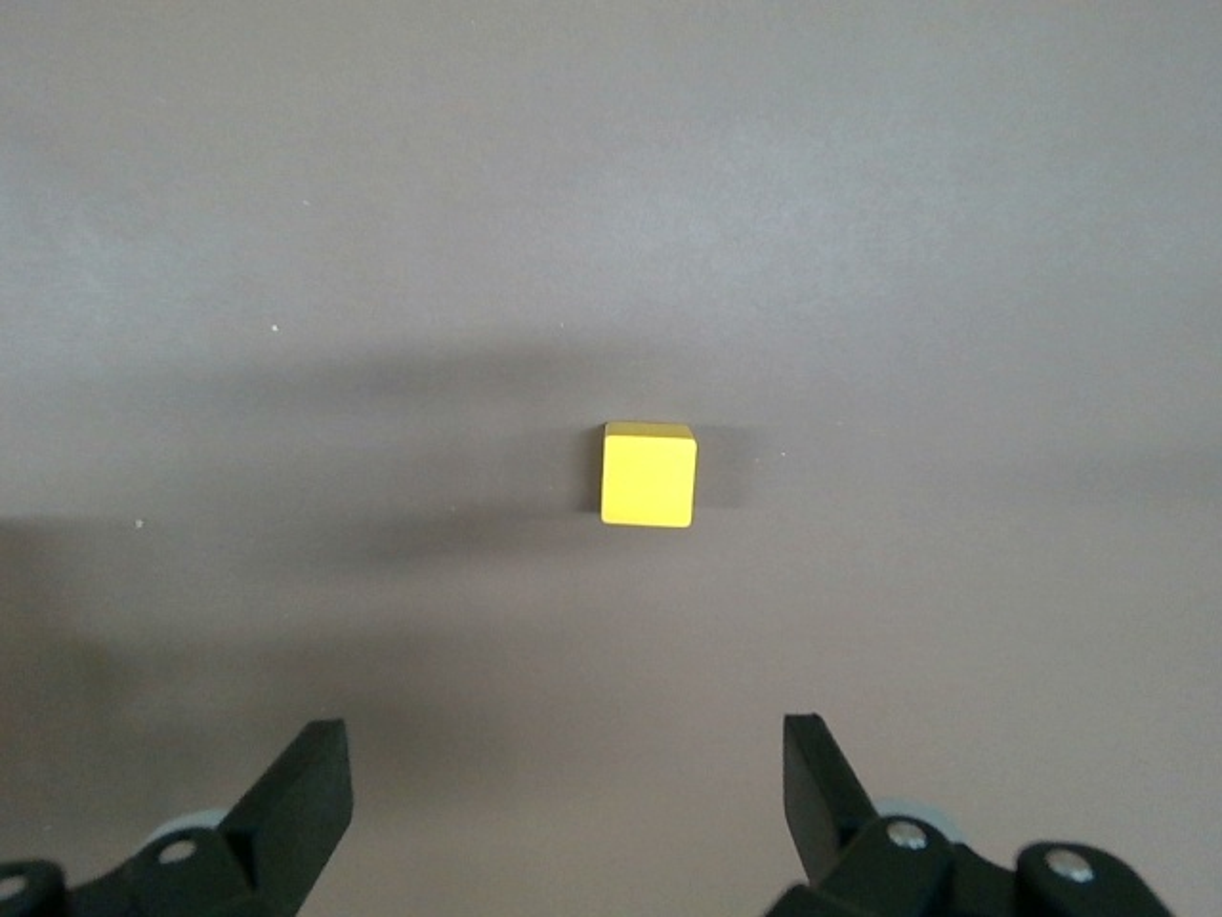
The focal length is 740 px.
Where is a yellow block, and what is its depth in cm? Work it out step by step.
Position in the image: (646, 457)
Endpoints: (646, 524), (651, 422)
Span in pixels = √((651 − 646)² + (524 − 422)²) = 102 px
Physical span ≈ 5.8 cm
Depth = focal length × physical span ÷ span in pixels = 740 × 5.8 ÷ 102 = 42.1 cm
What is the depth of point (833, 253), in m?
0.427
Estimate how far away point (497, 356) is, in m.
0.441
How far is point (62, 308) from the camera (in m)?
0.436
